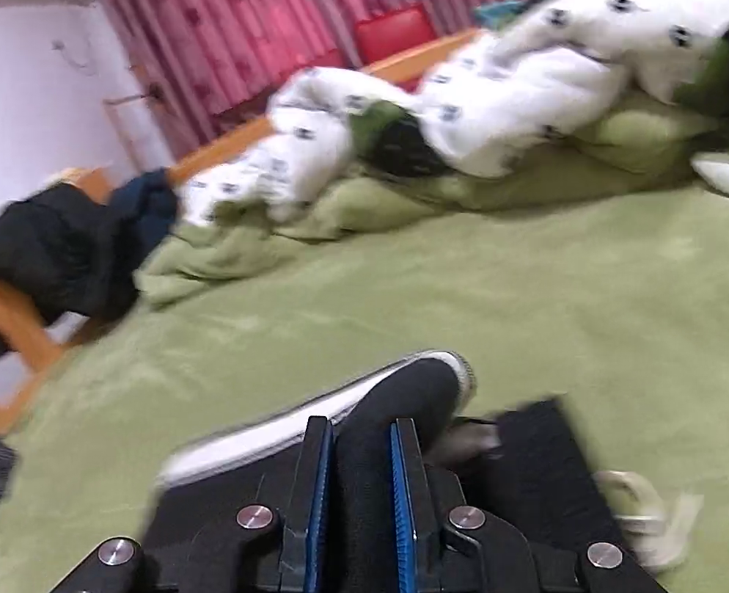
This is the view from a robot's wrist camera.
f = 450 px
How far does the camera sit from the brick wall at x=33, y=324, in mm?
I don't see the brick wall anywhere in the frame.

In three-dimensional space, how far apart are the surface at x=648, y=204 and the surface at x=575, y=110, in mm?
Roughly 151 mm in a straight line.

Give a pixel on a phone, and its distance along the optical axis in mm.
This photo doesn't show any phone.

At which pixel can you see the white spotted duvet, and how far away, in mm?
x=609, y=55, 448 mm

